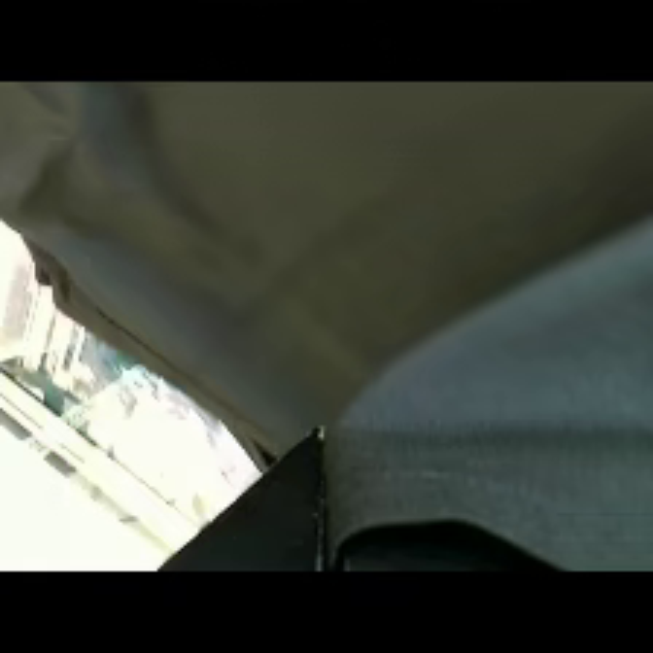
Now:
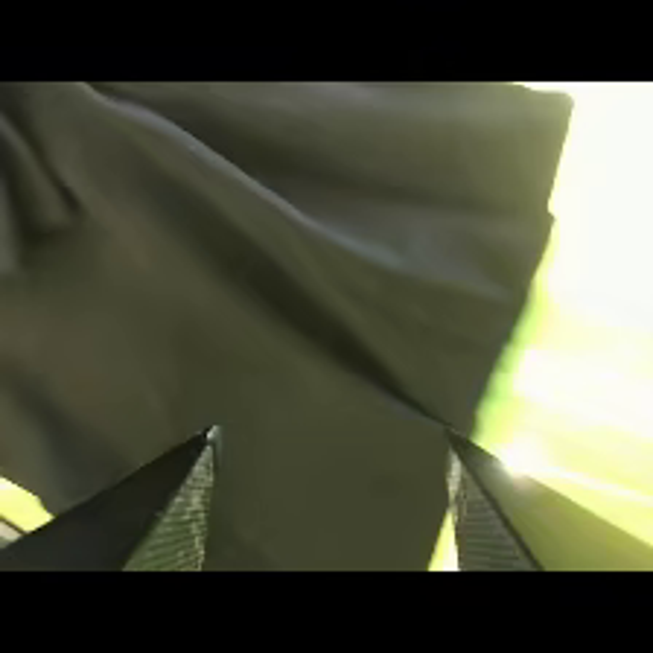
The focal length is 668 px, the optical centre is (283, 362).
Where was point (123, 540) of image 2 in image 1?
on the gripper
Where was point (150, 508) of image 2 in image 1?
on the gripper
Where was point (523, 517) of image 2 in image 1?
on the gripper
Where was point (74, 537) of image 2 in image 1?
on the gripper
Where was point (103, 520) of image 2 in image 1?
on the gripper
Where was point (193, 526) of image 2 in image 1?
on the gripper
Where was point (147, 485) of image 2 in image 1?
on the gripper
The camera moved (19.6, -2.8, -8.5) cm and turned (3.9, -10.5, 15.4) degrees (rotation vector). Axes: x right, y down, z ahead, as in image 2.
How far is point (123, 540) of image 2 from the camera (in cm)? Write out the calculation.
In image 1: it moves with the camera, so can't triangulate
Depth ~ 11.5 cm
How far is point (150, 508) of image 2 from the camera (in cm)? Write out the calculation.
In image 1: it moves with the camera, so can't triangulate
Depth ~ 12.7 cm
